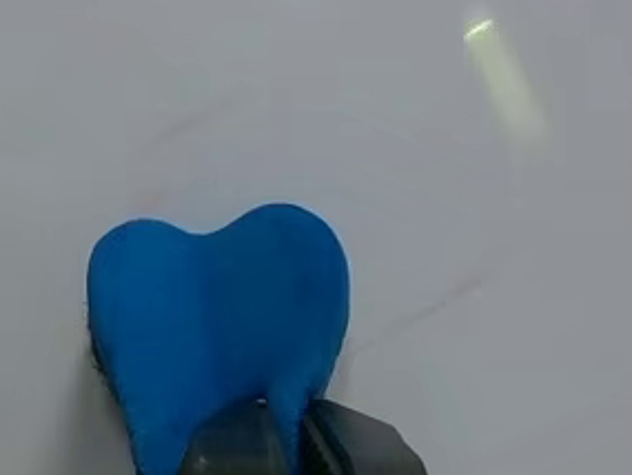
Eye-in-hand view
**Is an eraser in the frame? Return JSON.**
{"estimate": true}

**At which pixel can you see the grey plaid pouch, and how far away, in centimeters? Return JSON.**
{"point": null, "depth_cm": null}

